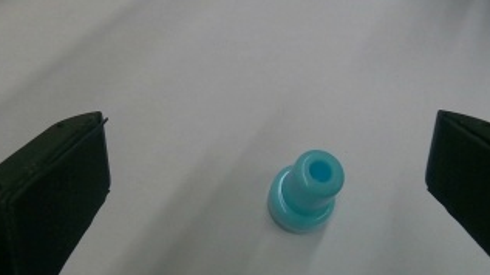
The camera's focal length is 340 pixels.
Would the small glossy blue spool at (x=308, y=184) make it through a 1 cm-wide passage? Return a boolean. Answer: false
Checking: how far is the small glossy blue spool at (x=308, y=184) from my camera right now? Answer: 11.4 cm
